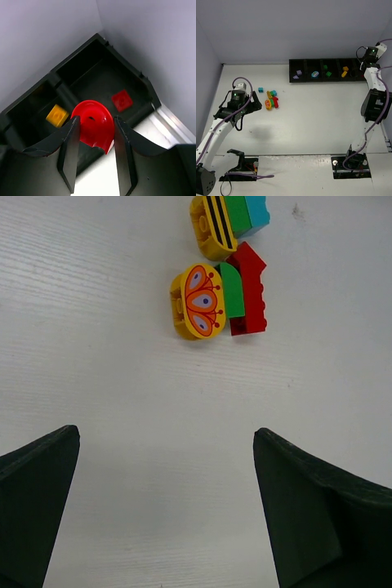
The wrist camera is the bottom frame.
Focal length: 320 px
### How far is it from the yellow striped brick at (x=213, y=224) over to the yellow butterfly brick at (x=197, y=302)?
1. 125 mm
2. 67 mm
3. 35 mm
2

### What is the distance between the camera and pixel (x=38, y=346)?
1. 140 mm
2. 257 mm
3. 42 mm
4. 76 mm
2

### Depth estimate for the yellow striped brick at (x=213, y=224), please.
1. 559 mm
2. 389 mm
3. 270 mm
3

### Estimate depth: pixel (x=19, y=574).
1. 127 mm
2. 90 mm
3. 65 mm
2

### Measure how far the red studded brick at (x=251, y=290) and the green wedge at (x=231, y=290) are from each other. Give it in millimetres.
19 mm

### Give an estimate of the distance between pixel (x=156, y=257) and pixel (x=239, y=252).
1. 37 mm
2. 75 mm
2

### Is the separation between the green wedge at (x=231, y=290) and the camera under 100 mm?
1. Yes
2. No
2

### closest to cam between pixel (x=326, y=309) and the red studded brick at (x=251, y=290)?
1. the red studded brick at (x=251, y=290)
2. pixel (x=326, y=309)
1

